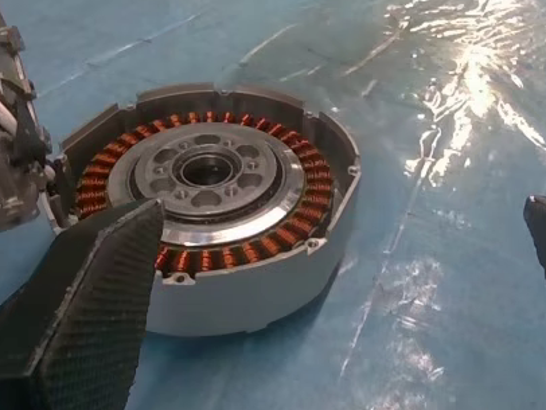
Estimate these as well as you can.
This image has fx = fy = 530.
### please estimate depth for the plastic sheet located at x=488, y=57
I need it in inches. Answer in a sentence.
Seen from the camera, the plastic sheet located at x=488, y=57 lies at a depth of 11.0 inches.

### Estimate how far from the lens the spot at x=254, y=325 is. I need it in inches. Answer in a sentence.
From the lens, the spot at x=254, y=325 is about 5.5 inches away.

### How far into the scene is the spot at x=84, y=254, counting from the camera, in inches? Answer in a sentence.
In this image, the depth of the spot at x=84, y=254 is roughly 2.9 inches.

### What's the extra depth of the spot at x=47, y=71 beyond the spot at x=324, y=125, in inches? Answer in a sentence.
Taking the spot at x=324, y=125 as the reference, the spot at x=47, y=71 is farther away by 3.3 inches.

